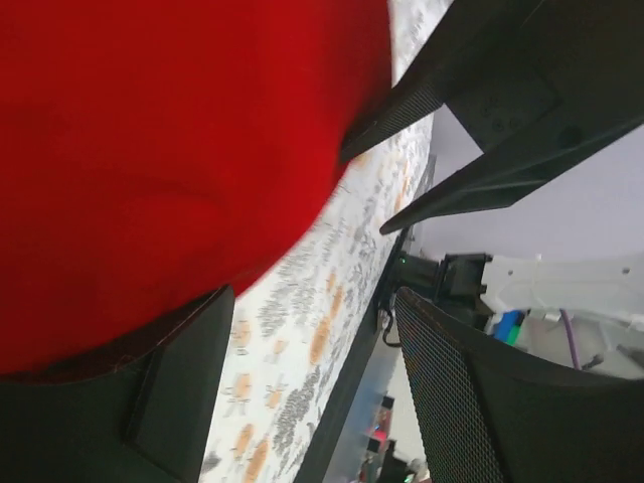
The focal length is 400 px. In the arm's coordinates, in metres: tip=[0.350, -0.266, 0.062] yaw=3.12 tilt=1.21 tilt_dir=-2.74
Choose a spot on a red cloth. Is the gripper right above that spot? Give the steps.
Red cloth: at (173, 130)
Where the gripper would land: (219, 270)
Error right in the picture ~ -0.020 m
Error up in the picture ~ 0.062 m
Picture right, in the arm's axes = (cos(yaw), sin(yaw)) = (cos(3.12), sin(3.12)) = (-1.000, 0.022)
Picture up, in the arm's axes = (-sin(yaw), cos(yaw)) = (-0.022, -1.000)
Move = error right * picture right + error up * picture up = -0.020 * (-1.000, 0.022) + 0.062 * (-0.022, -1.000) = (0.019, -0.062) m
New position = tip + move = (0.350, -0.266) + (0.019, -0.062) = (0.369, -0.328) m
Distance to move = sqrt(0.019**2 + (-0.062)**2) = 0.065 m
Lined up (within 0.02 m)? 0.065 >= 0.02, so no
